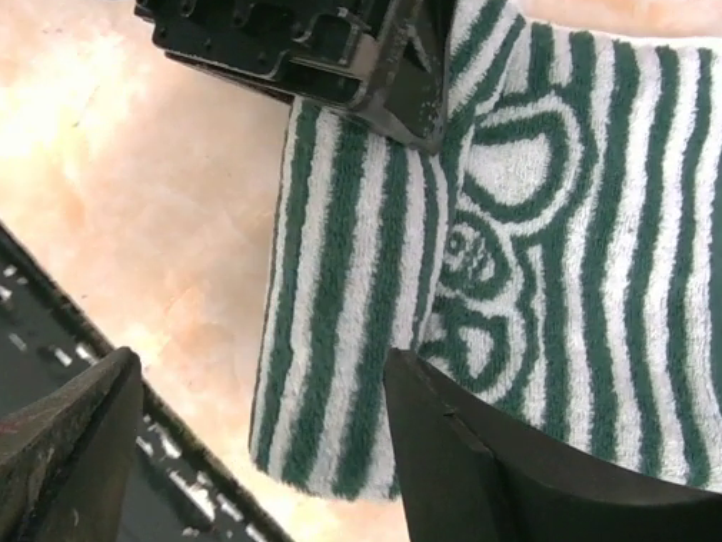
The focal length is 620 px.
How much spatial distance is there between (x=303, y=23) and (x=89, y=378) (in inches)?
3.43

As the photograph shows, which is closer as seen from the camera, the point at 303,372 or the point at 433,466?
the point at 433,466

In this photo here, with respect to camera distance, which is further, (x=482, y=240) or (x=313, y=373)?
(x=482, y=240)

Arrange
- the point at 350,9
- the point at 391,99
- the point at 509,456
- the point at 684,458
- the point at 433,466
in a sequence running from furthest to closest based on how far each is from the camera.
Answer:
the point at 684,458, the point at 391,99, the point at 350,9, the point at 433,466, the point at 509,456

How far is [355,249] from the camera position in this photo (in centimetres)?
19.7

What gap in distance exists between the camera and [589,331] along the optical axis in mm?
241

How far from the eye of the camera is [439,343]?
229mm

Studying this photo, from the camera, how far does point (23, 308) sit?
241 mm

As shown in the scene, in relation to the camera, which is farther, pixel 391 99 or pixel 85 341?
pixel 85 341

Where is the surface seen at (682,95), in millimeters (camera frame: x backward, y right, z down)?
(-250, 121, -67)

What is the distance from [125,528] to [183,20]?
20.4 cm

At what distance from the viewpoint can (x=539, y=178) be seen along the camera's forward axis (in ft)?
0.81

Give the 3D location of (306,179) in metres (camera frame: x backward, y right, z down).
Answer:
(-0.199, -0.018, -0.029)

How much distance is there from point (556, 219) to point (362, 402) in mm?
108

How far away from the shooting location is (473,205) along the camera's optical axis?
241 mm

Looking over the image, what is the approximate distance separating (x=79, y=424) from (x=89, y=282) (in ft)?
0.54

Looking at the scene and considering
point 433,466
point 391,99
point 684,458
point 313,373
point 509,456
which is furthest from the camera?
point 684,458

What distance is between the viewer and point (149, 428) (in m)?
0.25

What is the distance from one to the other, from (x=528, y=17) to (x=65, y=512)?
23.7 cm

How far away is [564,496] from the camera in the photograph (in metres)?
0.07

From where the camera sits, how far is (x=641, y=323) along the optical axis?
0.810ft

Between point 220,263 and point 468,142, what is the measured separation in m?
0.11

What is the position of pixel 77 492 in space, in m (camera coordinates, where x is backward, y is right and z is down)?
(-0.094, -0.045, 0.036)
